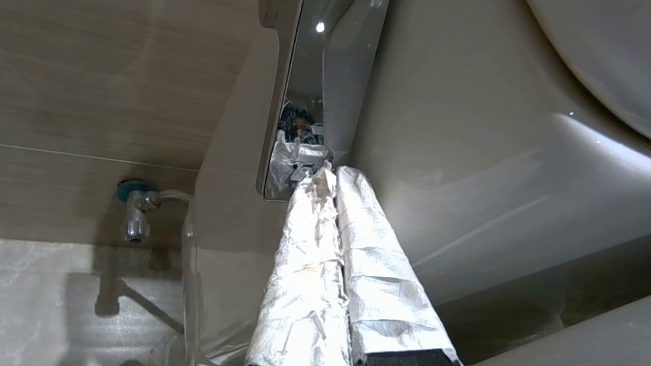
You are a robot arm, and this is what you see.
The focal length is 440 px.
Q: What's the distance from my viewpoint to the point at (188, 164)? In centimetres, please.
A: Around 53.0 cm.
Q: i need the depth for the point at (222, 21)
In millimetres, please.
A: Somewhere near 358 mm.
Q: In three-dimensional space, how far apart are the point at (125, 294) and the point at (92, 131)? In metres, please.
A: About 0.348 m apart.
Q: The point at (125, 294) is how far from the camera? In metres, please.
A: The depth is 0.689 m.
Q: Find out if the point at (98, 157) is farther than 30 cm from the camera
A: yes
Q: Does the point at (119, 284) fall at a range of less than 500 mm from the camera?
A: no
